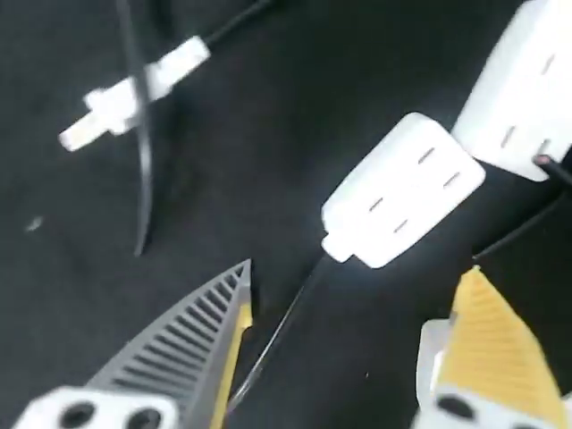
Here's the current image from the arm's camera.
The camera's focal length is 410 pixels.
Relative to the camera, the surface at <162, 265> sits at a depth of 16.5 cm.
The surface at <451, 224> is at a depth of 15.5 cm.
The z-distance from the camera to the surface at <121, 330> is 17.9 cm.
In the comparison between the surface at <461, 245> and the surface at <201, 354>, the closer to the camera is the surface at <201, 354>.
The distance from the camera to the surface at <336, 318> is 17.3 cm.
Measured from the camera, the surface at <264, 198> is 15.3 cm away.
